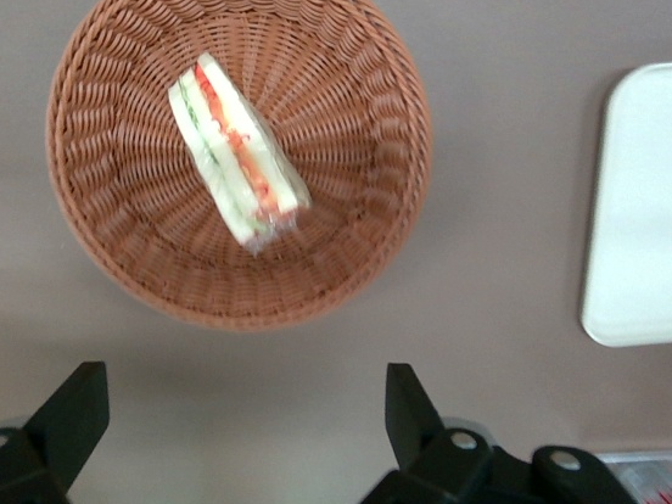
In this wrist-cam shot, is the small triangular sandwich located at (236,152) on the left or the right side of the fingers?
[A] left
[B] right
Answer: A
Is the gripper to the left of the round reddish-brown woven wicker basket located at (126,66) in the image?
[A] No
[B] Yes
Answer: A
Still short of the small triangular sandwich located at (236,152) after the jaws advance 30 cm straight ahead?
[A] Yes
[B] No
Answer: B
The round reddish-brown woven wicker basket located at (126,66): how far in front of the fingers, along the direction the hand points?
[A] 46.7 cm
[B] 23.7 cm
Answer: B
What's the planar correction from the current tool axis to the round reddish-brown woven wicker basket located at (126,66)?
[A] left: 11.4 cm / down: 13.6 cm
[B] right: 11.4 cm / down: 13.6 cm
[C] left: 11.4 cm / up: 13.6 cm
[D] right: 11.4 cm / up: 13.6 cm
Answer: C
